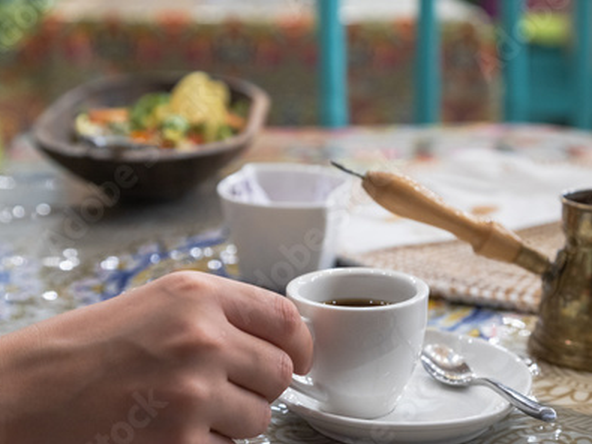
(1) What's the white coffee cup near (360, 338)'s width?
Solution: ~6.7 centimetres
